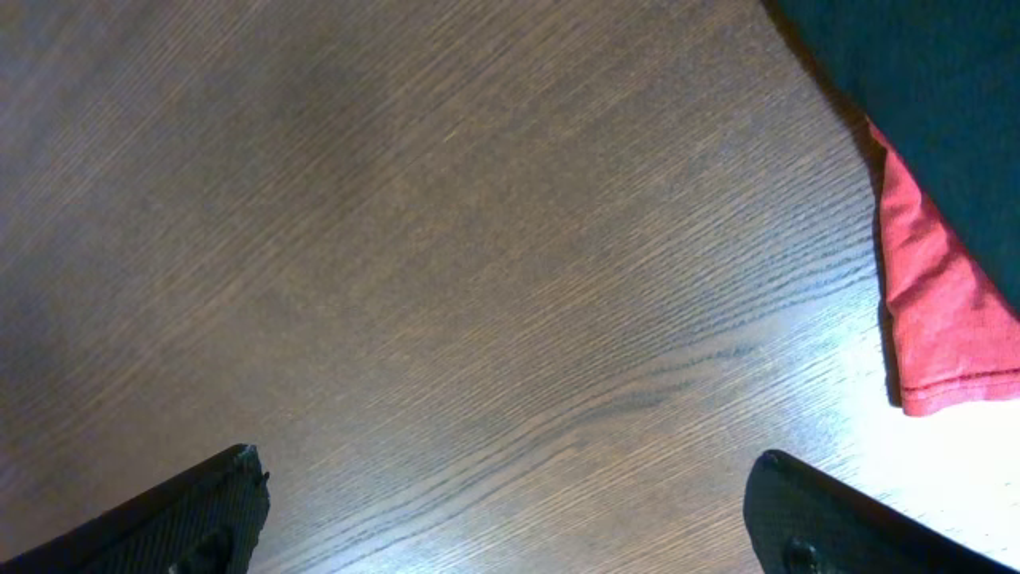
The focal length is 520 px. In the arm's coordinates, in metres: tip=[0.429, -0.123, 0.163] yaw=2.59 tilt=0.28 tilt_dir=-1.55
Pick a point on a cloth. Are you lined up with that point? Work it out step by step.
Cloth: pixel (918, 56)
Where the gripper would land: (559, 291)
Error right in the picture ~ 0.139 m
Error up in the picture ~ 0.103 m
Picture right, in the arm's axes = (cos(yaw), sin(yaw)) = (cos(2.59), sin(2.59)) = (-0.852, 0.524)
Picture up, in the arm's axes = (-sin(yaw), cos(yaw)) = (-0.524, -0.852)
Move = error right * picture right + error up * picture up = 0.139 * (-0.852, 0.524) + 0.103 * (-0.524, -0.852) = (-0.172, -0.015) m
Target = tip + move = (0.429, -0.123) + (-0.172, -0.015) = (0.257, -0.138) m
Length of the move = sqrt((-0.172)**2 + (-0.015)**2) = 0.173 m
Lined up (within 0.02 m)? 0.173 >= 0.02, so no
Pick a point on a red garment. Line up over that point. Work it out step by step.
Red garment: pixel (953, 319)
Where the gripper would land: (559, 291)
Error right in the picture ~ 0.174 m
Error up in the picture ~ -0.004 m
Picture right, in the arm's axes = (cos(yaw), sin(yaw)) = (cos(2.59), sin(2.59)) = (-0.852, 0.524)
Picture up, in the arm's axes = (-sin(yaw), cos(yaw)) = (-0.524, -0.852)
Move = error right * picture right + error up * picture up = 0.174 * (-0.852, 0.524) + (-0.004) * (-0.524, -0.852) = (-0.146, 0.095) m
Target = tip + move = (0.429, -0.123) + (-0.146, 0.095) = (0.283, -0.028) m
Length of the move = sqrt((-0.146)**2 + 0.095**2) = 0.174 m
Already lined up (within 0.02 m)? 0.174 >= 0.02, so no
